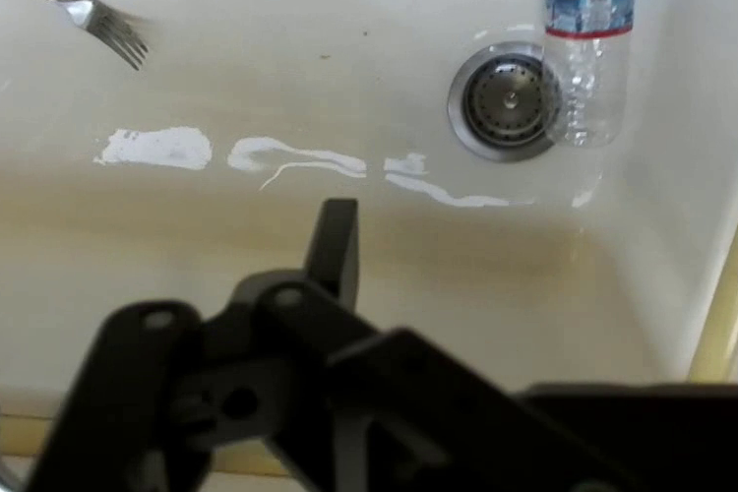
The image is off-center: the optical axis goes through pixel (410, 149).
(1) xyz of the drain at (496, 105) relative to the camera, in centimeters, axes x right, y down, z forward.
Solution: (7.4, -3.8, 62.7)
